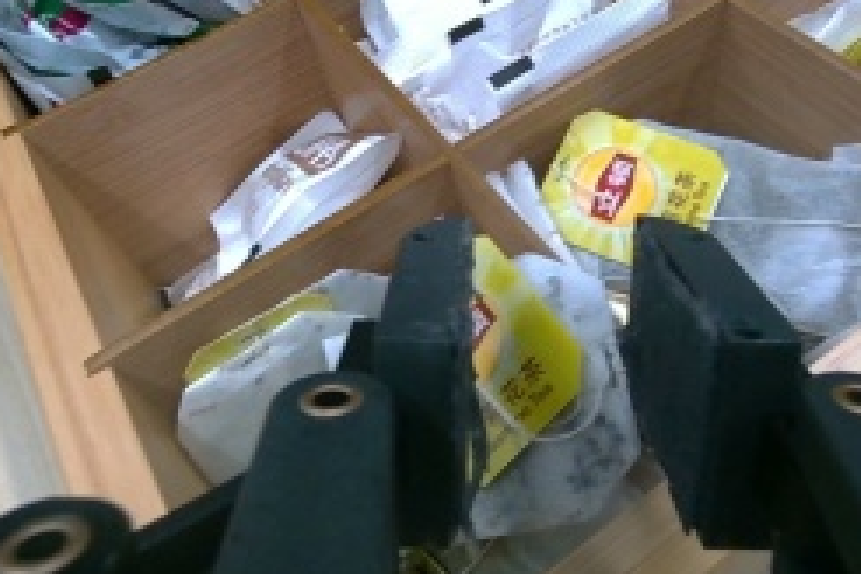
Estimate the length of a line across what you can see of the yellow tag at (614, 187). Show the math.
True span: about 3.2 cm
Edges: (550, 166), (709, 219)
Span in pixels = sqrt((709 - 550)^2 + (219 - 166)^2) = 168 px
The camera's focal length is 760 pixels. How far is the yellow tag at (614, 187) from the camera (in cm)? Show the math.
Depth = focal length * true span / span in pixels = 760 * 3.2 / 168 = 14.5 cm
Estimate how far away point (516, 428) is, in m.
0.11
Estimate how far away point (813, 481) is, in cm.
6.2
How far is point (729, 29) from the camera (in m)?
0.16
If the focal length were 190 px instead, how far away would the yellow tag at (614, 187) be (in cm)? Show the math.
Depth = focal length * true span / span in pixels = 190 * 3.2 / 168 = 3.6 cm
